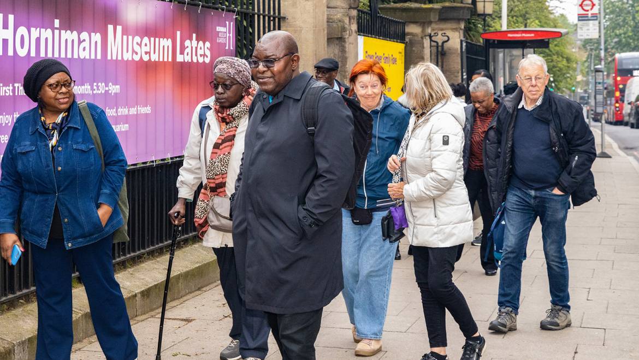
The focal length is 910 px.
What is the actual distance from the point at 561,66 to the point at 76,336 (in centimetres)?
3797

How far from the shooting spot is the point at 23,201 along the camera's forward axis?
4.65 metres

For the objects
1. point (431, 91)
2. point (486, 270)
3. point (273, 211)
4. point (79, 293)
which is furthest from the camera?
point (486, 270)

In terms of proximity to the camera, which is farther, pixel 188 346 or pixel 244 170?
pixel 188 346

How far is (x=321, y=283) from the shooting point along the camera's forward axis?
3.83 metres

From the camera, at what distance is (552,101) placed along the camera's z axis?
5887 mm

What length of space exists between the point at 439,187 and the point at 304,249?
1456 millimetres

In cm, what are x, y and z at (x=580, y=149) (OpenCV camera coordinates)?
(166, -19, 582)

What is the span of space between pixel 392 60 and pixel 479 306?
20.0 ft

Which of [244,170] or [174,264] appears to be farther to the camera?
[174,264]

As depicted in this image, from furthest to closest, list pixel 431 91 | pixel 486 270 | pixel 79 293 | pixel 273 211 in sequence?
pixel 486 270 > pixel 79 293 > pixel 431 91 > pixel 273 211

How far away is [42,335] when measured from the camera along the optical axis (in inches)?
187

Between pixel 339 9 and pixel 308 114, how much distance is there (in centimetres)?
664

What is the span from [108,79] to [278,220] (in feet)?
9.54

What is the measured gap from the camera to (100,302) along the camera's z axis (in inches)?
189

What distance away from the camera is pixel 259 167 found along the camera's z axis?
376cm

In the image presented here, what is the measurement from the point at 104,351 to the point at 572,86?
50.2m

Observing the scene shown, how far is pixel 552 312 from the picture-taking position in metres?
6.12

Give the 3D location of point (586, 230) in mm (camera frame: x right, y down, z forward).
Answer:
(3051, 581, 10445)

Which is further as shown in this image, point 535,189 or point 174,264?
point 174,264

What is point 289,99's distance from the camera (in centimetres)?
381

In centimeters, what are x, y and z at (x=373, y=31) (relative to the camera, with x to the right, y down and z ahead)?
(70, -190, 1172)

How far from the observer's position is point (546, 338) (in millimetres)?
5867
